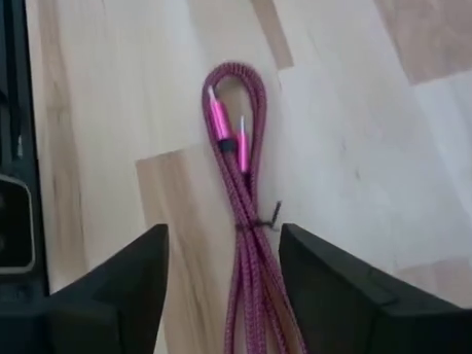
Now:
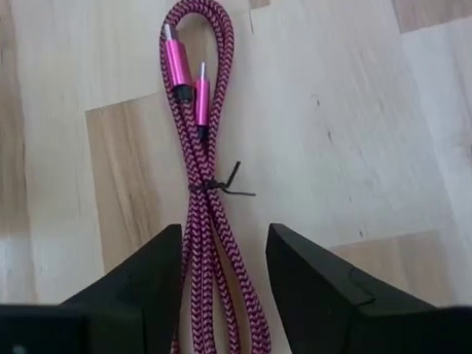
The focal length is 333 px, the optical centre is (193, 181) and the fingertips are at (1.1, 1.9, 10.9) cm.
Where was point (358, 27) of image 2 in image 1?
[373, 82]
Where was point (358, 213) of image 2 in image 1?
[391, 243]
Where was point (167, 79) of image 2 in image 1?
[212, 133]
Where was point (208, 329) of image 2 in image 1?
out of view
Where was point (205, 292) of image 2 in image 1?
[259, 324]
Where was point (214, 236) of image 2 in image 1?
[264, 270]
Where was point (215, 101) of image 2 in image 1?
[253, 147]
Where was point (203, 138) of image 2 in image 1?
[246, 181]
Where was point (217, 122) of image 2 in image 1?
[257, 166]
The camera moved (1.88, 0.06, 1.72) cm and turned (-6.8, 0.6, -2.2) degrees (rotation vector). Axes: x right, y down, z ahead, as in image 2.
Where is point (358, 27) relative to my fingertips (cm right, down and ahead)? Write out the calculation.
Match in image 1: (373, 82)
Lens distortion: small
Without the rotation = (373, 82) rotated by (6.8, -0.6, 2.2) degrees = (381, 45)
Shift in x = 381 - 358 = 23 px
Pixels from centre = 381 - 193 = 188 px
Depth = (focal length × move right - pixels from centre × move ahead) / shift = (333 × 1.88 - 188 × 1.72) / 23 = (626.04 - 323.36) / 23 = 302.68 / 23 = 13.2 cm
Right of the camera = (x - centre x) × depth / focal length = (358 - 193) × 13.2 / 333 = 6.5 cm
Down from the camera = (y - centre y) × depth / focal length = (27 - 181) × 13.2 / 333 = -6.1 cm
Offset = (right, down, depth) - fingertips = (6.5, -6.1, 13.2) - (1.1, 1.9, 10.9) = (5.4, -8.0, 2.3) cm
Between the fingers? no
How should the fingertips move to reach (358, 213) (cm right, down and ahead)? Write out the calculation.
Match in image 1: (391, 243)
Lens distortion: small
Without the rotation = (391, 243) rotated by (6.8, -0.6, 2.2) degrees = (381, 210)
Shift in x = 381 - 358 = 23 px
Pixels from centre = 381 - 193 = 188 px
Depth = (focal length × move right - pixels from centre × move ahead) / shift = (333 × 1.88 - 188 × 1.72) / 23 = (626.04 - 323.36) / 23 = 302.68 / 23 = 13.2 cm
Right of the camera = (x - centre x) × depth / focal length = (358 - 193) × 13.2 / 333 = 6.5 cm
Down from the camera = (y - centre y) × depth / focal length = (213 - 181) × 13.2 / 333 = 1.3 cm
Offset = (right, down, depth) - fingertips = (6.5, 1.3, 13.2) - (1.1, 1.9, 10.9) = (5.4, -0.6, 2.3) cm
Between the fingers? no
